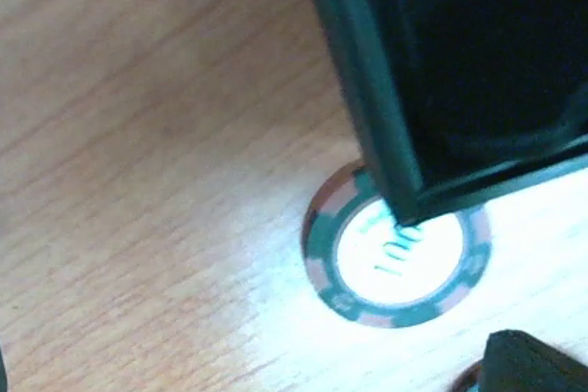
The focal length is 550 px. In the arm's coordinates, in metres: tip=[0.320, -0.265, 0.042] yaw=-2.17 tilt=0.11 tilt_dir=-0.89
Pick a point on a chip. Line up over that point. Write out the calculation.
Chip: at (382, 274)
Spot straight below the gripper: (239, 280)
Error right in the image ≈ 0.031 m
Error up in the image ≈ 0.002 m
Image right, in the arm's axes = (cos(yaw), sin(yaw)) = (cos(-2.17), sin(-2.17)) = (-0.564, -0.826)
Image up, in the arm's axes = (-sin(yaw), cos(yaw)) = (0.826, -0.564)
Move = error right · image right + error up · image up = 0.031 · (-0.564, -0.826) + 0.002 · (0.826, -0.564) = (-0.016, -0.027) m
New position = tip + move = (0.320, -0.265) + (-0.016, -0.027) = (0.304, -0.292) m
Length of the move = √((-0.016)² + (-0.027)²) = 0.031 m
Lined up to begin with (within 0.02 m)? 0.031 ≥ 0.02, so no
